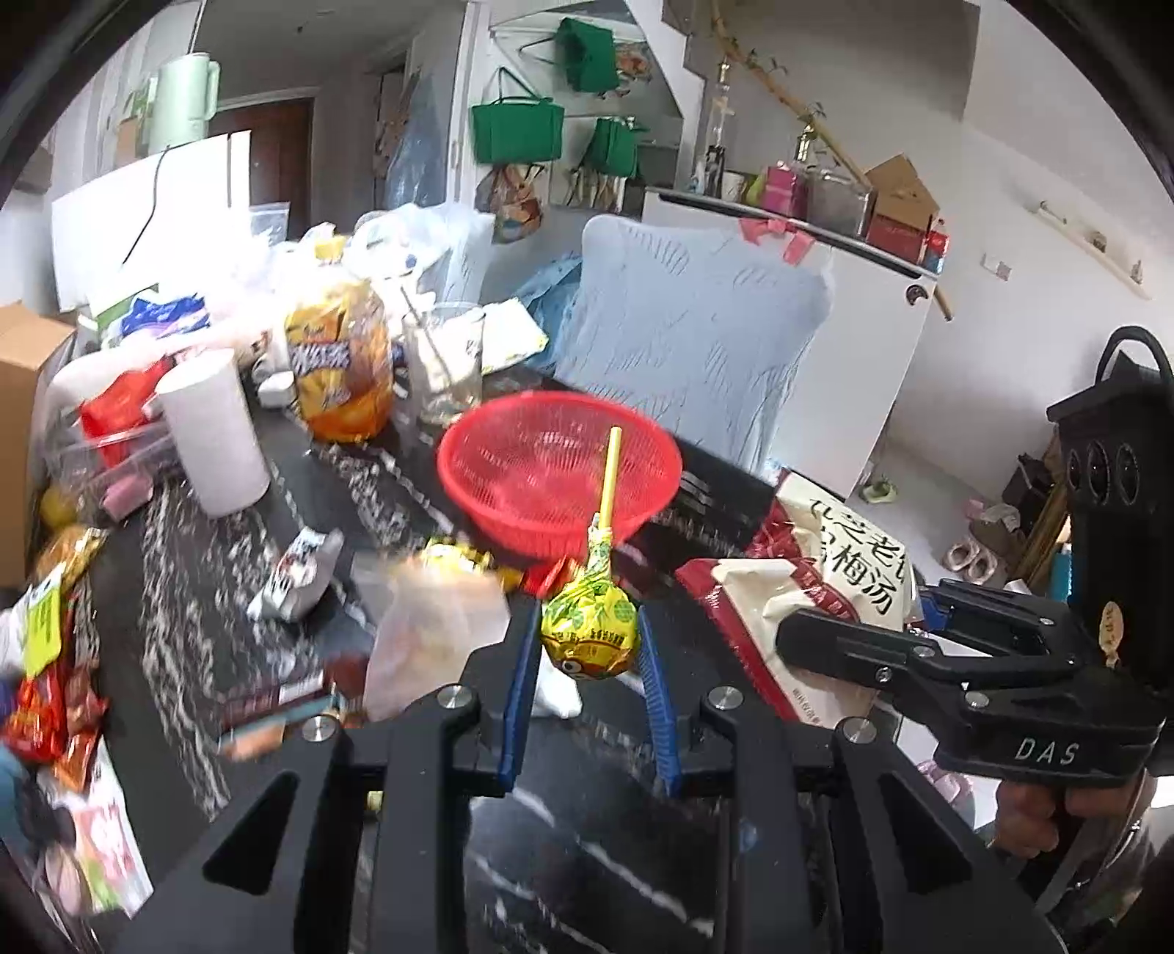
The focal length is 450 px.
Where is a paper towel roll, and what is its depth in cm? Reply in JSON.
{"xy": [221, 425], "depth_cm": 27.1}
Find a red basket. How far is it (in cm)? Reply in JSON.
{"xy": [519, 461], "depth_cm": 40.0}
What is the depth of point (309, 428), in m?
0.397
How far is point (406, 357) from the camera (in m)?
0.404
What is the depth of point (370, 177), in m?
2.081
